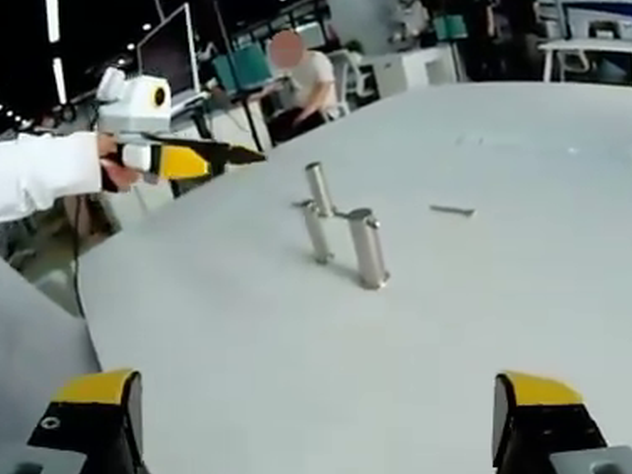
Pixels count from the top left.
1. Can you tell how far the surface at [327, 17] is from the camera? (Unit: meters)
About 5.037 m
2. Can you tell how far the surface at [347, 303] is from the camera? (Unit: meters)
About 0.280 m
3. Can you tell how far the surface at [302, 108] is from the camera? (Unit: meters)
About 2.340 m
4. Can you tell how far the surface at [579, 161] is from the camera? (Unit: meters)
About 0.368 m
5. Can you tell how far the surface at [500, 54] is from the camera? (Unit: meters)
About 3.206 m
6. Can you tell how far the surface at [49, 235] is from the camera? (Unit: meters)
About 3.488 m
